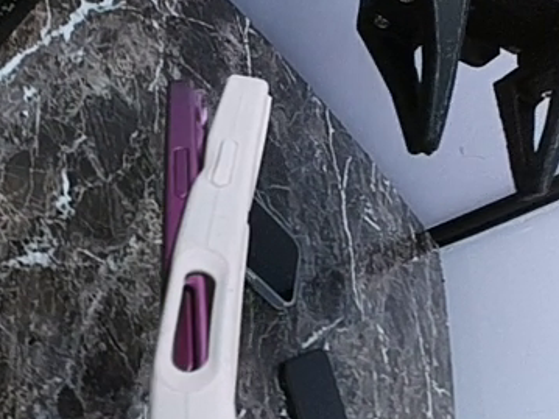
From the camera's point of view, is the spot at (335, 80) or the spot at (83, 175) farther away? Answer in a sentence.
As for the spot at (83, 175) and the spot at (335, 80), the farther away is the spot at (335, 80).
Quick one: depth of the spot at (315, 7)? (in inches) Answer in a sentence.
The distance from the camera to the spot at (315, 7) comes out to 25.3 inches.
Order the spot at (103, 413) and the spot at (503, 313) by distance to the camera: which is closest? Answer in a sentence.
Comparing the spot at (103, 413) and the spot at (503, 313), the smaller distance from the camera belongs to the spot at (103, 413).
Need depth of the spot at (131, 298) from the camera. (in inches) Answer in a sentence.
Along the camera's viewing axis, the spot at (131, 298) is 11.9 inches out.
